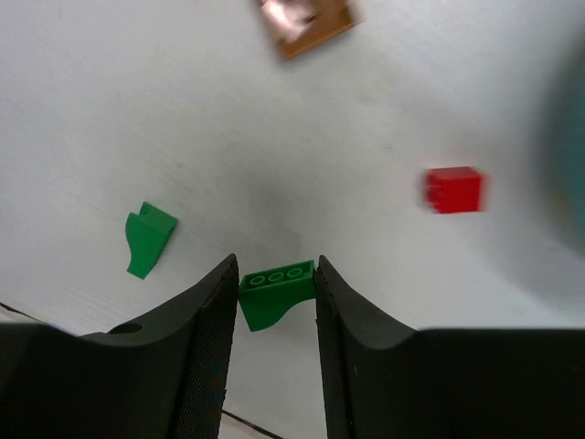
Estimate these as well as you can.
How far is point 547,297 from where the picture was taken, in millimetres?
187

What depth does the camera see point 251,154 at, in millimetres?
166

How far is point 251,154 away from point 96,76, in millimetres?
76

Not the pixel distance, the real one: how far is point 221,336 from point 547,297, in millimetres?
174

